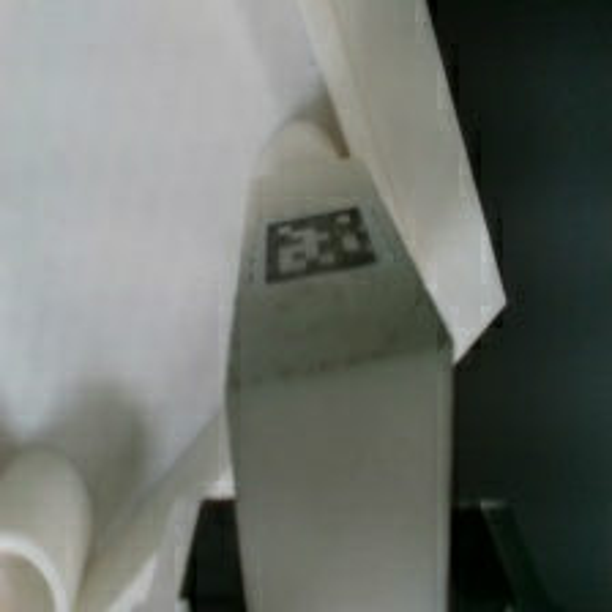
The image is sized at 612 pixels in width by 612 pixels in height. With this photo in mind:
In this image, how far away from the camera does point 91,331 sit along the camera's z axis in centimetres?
15.3

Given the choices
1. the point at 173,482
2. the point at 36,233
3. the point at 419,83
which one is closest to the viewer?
the point at 419,83

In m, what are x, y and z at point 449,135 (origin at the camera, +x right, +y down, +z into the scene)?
(0.040, -0.027, 0.126)

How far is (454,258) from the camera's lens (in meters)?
0.14

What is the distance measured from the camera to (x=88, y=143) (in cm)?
13.9

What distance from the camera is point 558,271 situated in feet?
0.56

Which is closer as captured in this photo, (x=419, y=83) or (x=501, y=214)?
(x=419, y=83)

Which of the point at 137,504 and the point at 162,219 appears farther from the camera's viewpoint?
the point at 137,504

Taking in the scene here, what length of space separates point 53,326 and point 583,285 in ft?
0.66

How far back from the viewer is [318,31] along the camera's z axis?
4.54 inches

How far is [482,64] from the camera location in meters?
0.15

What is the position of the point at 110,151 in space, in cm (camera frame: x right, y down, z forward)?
(-6.5, -2.7, 14.0)

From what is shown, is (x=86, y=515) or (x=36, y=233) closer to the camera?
(x=36, y=233)

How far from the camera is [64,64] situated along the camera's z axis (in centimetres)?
13.3

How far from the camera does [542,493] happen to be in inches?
7.61

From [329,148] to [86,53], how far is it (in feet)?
0.25

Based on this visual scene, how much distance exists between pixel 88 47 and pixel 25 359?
6.7 centimetres

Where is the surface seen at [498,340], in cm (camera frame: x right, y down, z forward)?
(7.5, 0.9, 17.3)

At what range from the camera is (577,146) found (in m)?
0.16

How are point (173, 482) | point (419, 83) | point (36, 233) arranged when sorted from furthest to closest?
point (173, 482) > point (36, 233) > point (419, 83)

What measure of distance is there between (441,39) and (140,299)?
11.5 centimetres

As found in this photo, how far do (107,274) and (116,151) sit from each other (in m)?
0.03

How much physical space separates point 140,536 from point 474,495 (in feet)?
0.45
